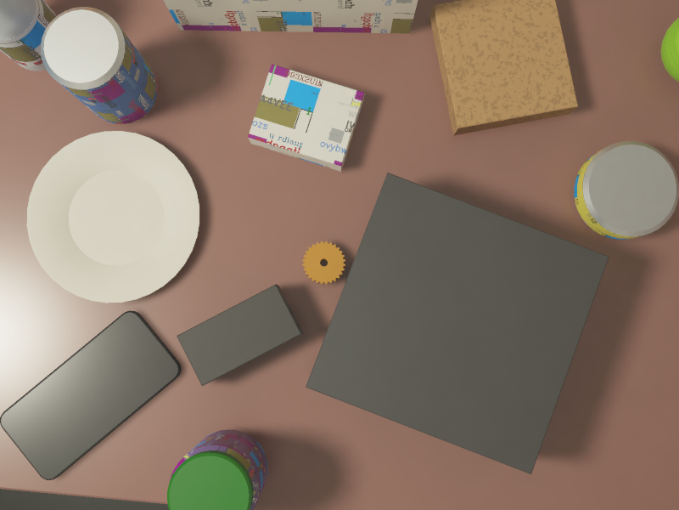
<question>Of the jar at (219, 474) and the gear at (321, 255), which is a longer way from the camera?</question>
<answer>the gear</answer>
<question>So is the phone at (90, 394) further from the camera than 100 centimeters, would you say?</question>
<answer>no</answer>
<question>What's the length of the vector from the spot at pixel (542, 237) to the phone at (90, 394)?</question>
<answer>41.6 centimeters</answer>
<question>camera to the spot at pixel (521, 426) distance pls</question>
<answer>64.1 centimeters</answer>
